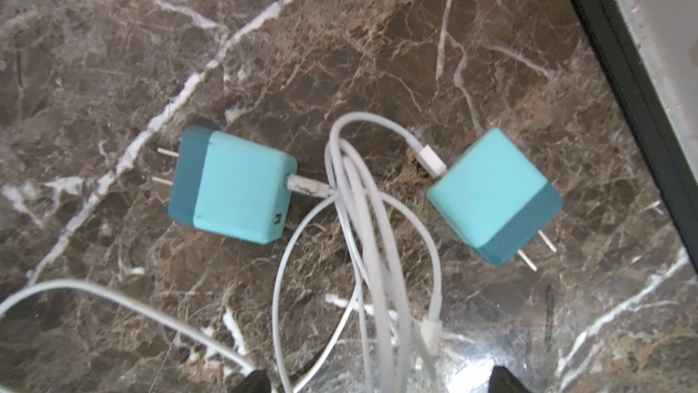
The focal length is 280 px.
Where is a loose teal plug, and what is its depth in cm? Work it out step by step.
Position in the image: (234, 187)
Endpoints: (220, 233), (244, 139)
Apparent size = √((244 - 220)² + (233 - 139)²) = 97 px
Actual size ≈ 4.1 cm
Distance from the camera = focal length · actual size / apparent size = 280 · 4.1 / 97 = 11.8 cm
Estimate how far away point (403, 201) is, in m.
0.15
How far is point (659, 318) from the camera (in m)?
0.15
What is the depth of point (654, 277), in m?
0.15
